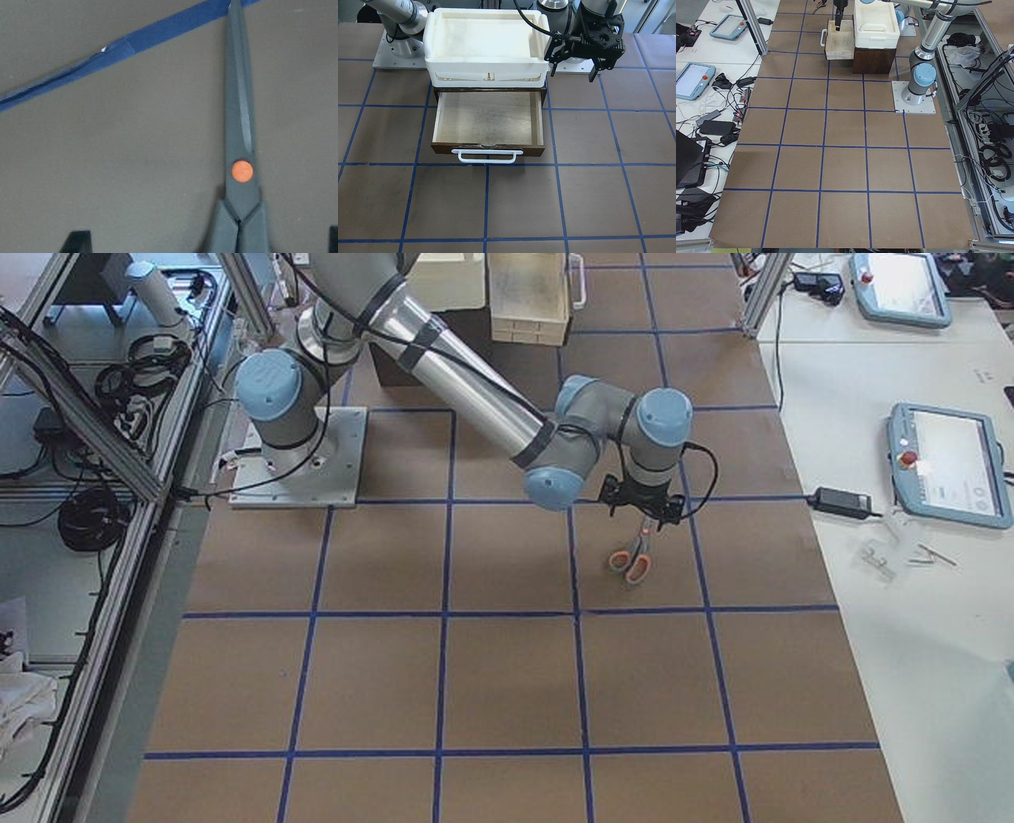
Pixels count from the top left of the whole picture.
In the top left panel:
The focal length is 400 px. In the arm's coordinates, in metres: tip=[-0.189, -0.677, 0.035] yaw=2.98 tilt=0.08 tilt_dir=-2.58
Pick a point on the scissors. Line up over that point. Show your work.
Scissors: pixel (238, 168)
Going straight down, the gripper lands at: (198, 208)
Gap right in the picture: about 0.018 m
Gap up in the picture: about 0.020 m
Picture right, in the arm's axes = (cos(yaw), sin(yaw)) = (cos(2.98), sin(2.98)) = (-0.987, 0.161)
Picture up, in the arm's axes = (-sin(yaw), cos(yaw)) = (-0.161, -0.987)
Move = gap right * picture right + gap up * picture up = 0.018 * (-0.987, 0.161) + 0.020 * (-0.161, -0.987) = (-0.021, -0.017) m
Target = tip + move = (-0.189, -0.677) + (-0.021, -0.017) = (-0.210, -0.694) m
Length of the move = sqrt((-0.021)^2 + (-0.017)^2) = 0.027 m
Lined up before moving (within 0.02 m)? 0.027 >= 0.02, so no
